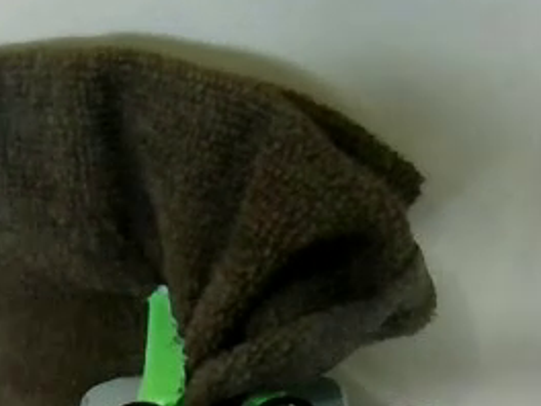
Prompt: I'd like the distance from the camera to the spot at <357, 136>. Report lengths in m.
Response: About 0.145 m

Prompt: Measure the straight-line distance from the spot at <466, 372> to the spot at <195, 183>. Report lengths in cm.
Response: About 8.4 cm

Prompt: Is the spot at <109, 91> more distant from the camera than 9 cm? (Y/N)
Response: Y

